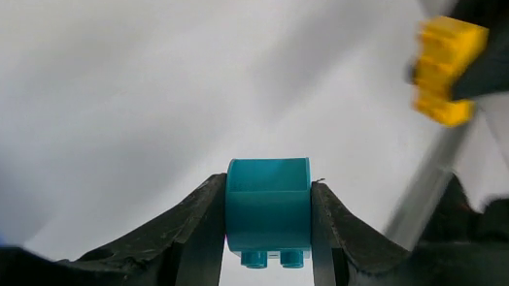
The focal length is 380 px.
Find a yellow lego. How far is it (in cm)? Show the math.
Location: (451, 43)
Opposite edges: (437, 121), (456, 21)
Span in pixels = sqrt((456 - 437)^2 + (121 - 21)^2) = 102 px
Physical span ≈ 6.2 cm
Depth = focal length * physical span / span in pixels = 380 * 6.2 / 102 = 23.1 cm
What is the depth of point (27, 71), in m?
0.31
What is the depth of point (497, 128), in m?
0.82
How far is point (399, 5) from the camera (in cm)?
65.3
